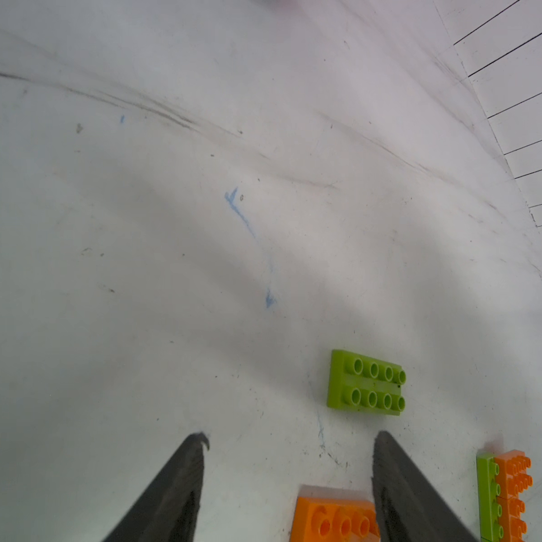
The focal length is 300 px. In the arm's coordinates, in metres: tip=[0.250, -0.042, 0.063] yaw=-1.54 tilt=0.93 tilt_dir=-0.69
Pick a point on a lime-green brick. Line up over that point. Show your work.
Lime-green brick: at (366, 379)
Spot straight below the gripper: (198, 413)
Offset right in the picture ≈ 0.108 m
Offset up in the picture ≈ 0.004 m
Picture right, in the arm's axes = (cos(yaw), sin(yaw)) = (cos(-1.54), sin(-1.54)) = (0.031, -1.000)
Picture up, in the arm's axes = (-sin(yaw), cos(yaw)) = (1.000, 0.031)
Move = offset right × picture right + offset up × picture up = 0.108 × (0.031, -1.000) + 0.004 × (1.000, 0.031) = (0.007, -0.108) m
Target = tip + move = (0.250, -0.042) + (0.007, -0.108) = (0.257, -0.150) m
Distance to move = √(0.007² + (-0.108)²) = 0.108 m
Lined up already (within 0.02 m)? 0.108 ≥ 0.02, so no
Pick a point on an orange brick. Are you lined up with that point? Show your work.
Orange brick: at (326, 520)
Spot straight below the gripper: (198, 413)
Offset right in the picture ≈ 0.068 m
Offset up in the picture ≈ -0.057 m
Picture right, in the arm's axes = (cos(yaw), sin(yaw)) = (cos(-1.54), sin(-1.54)) = (0.031, -1.000)
Picture up, in the arm's axes = (-sin(yaw), cos(yaw)) = (1.000, 0.031)
Move = offset right × picture right + offset up × picture up = 0.068 × (0.031, -1.000) + (-0.057) × (1.000, 0.031) = (-0.055, -0.070) m
Target = tip + move = (0.250, -0.042) + (-0.055, -0.070) = (0.195, -0.112) m
Distance to move = √((-0.055)² + (-0.070)²) = 0.089 m
Lined up (within 0.02 m)? 0.089 ≥ 0.02, so no
